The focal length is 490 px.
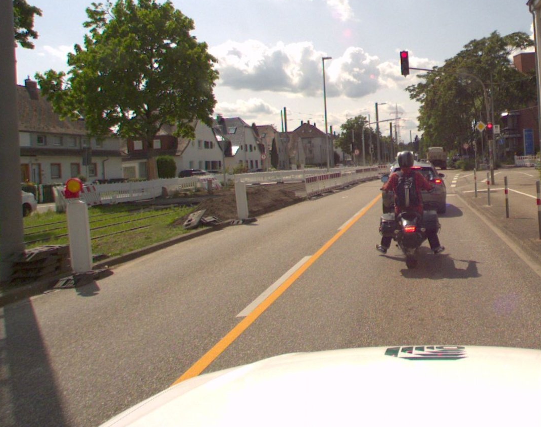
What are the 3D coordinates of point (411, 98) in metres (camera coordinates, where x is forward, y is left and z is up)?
(71.39, -21.25, 17.16)

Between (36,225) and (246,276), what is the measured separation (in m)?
13.7

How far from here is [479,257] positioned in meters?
6.98

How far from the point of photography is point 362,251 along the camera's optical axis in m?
8.18

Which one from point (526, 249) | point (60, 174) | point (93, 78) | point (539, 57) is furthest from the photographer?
point (60, 174)

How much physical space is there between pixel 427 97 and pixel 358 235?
209 feet

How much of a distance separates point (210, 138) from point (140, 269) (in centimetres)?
6597

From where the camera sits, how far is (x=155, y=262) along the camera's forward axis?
9.42 meters

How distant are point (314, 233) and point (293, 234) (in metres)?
0.49

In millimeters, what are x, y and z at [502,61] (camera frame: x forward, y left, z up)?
(50364, -26184, 17074)

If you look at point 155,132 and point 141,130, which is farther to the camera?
point 155,132

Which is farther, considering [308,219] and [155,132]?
[155,132]

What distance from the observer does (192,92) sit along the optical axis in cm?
2976

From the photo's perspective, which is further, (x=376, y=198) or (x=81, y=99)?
(x=81, y=99)

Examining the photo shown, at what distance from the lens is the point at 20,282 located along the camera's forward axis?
326 inches

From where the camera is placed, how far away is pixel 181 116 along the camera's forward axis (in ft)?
105

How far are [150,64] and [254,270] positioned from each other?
85.9 feet

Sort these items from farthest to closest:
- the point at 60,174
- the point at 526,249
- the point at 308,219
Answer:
the point at 60,174, the point at 308,219, the point at 526,249

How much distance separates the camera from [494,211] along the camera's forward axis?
37.6ft

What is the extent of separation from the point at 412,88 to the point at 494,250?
70.9 m

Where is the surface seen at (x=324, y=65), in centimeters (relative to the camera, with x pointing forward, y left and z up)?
(3264, -360, 980)

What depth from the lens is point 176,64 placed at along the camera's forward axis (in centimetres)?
2840

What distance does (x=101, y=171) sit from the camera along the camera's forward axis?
58.5m
